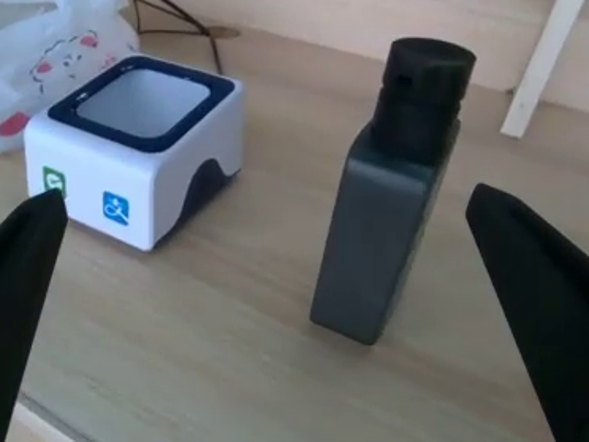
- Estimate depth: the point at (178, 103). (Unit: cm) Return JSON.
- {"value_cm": 31.8}
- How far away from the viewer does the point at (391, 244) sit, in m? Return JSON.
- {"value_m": 0.221}
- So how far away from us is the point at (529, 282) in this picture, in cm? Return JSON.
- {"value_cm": 10.3}
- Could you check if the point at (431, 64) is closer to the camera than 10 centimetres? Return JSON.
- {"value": false}
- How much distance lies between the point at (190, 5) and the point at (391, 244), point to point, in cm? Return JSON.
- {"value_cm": 55.7}
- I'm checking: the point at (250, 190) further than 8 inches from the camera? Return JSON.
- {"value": true}
